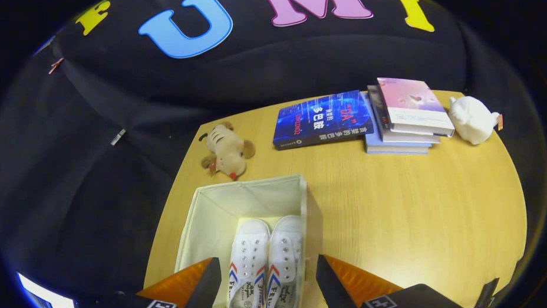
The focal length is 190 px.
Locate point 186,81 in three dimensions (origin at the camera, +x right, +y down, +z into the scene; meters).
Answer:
(-0.358, -0.369, 0.720)

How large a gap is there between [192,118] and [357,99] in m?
0.771

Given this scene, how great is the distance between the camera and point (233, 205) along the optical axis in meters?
0.358

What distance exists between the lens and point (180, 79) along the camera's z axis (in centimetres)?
70.9

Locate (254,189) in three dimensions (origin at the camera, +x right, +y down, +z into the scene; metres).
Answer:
(-0.029, 0.063, 0.296)

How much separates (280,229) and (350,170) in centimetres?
23.0

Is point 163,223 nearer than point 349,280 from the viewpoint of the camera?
No

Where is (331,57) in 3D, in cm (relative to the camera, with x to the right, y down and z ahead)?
(20.9, -41.1, 60.1)

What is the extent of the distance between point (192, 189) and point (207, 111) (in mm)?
470

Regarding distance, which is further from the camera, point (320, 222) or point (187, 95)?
point (187, 95)

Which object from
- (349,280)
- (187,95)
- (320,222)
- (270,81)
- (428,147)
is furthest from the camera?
(187,95)

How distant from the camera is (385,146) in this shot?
40.7cm

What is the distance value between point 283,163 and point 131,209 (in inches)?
32.78

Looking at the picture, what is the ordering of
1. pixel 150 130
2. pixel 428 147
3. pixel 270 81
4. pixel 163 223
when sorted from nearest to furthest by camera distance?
1. pixel 428 147
2. pixel 163 223
3. pixel 270 81
4. pixel 150 130

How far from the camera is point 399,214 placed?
0.310m

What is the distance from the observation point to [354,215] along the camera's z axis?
352mm

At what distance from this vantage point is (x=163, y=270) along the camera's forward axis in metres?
0.399

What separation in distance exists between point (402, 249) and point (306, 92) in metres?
0.681

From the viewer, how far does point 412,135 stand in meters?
0.363

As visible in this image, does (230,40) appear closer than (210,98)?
Yes

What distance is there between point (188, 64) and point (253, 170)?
56.2cm

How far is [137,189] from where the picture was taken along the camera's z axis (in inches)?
32.73

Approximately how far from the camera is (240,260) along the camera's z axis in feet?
1.002
